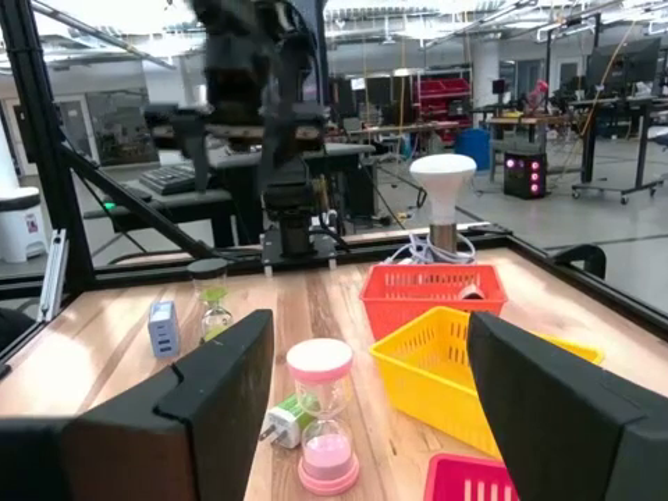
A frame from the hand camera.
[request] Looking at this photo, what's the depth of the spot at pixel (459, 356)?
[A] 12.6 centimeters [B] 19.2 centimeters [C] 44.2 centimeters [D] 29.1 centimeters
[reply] C
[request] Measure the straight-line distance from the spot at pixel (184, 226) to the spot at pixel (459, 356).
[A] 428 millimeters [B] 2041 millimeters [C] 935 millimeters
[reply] C
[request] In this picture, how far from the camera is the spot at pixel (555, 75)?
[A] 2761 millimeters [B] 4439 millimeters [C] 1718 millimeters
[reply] B
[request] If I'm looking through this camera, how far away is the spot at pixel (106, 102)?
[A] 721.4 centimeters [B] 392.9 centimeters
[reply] B
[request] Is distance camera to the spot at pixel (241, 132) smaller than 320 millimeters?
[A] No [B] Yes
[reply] A
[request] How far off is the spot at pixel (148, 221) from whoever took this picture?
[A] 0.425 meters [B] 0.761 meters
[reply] B
